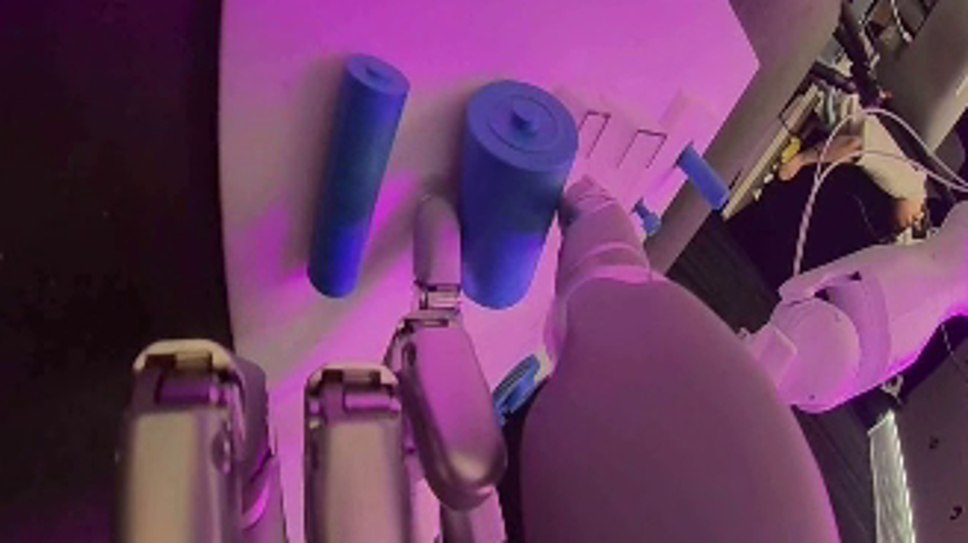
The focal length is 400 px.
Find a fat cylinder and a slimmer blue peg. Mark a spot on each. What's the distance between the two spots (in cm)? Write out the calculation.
Fat cylinder: at (514, 196), depth: about 11.1 cm
Slimmer blue peg: at (352, 175), depth: about 7.9 cm
Gap in the image plane: about 3.6 cm
Depth gap = 11.1 - 7.9 = 3.2 cm
Total distance = sqrt(gap in the image plane^2 + depth gap^2) = sqrt(3.6^2 + 3.2^2) = 4.8 cm
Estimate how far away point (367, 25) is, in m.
0.072
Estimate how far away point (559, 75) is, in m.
0.126
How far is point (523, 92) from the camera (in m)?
0.111
